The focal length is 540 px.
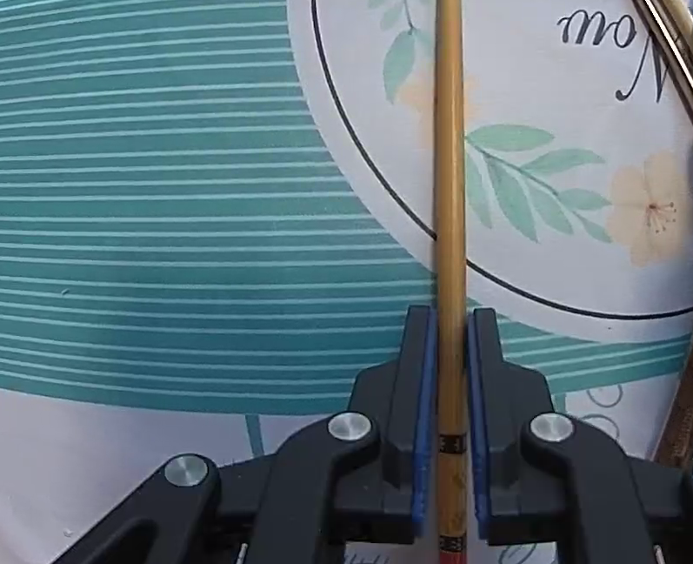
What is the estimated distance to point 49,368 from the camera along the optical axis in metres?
0.138

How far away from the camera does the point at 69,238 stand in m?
0.135

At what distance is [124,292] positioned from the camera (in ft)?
0.444

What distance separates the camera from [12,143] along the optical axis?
0.436 ft

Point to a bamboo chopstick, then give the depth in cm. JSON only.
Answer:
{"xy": [447, 65], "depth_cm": 12.5}

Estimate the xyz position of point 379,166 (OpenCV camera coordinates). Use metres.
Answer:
(0.008, -0.029, 0.131)

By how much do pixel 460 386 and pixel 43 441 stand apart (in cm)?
12.4

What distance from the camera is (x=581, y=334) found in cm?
13.4

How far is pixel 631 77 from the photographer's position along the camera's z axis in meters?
0.127

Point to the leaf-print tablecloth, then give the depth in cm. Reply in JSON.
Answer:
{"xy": [61, 119], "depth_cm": 13.2}

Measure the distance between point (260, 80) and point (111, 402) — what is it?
97mm

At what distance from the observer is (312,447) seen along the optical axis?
0.268 feet

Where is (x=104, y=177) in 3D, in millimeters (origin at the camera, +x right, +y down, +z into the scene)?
(-66, -25, 133)

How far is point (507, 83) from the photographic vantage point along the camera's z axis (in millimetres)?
128

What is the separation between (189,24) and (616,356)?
0.148m

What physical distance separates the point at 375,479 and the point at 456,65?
9.9 cm
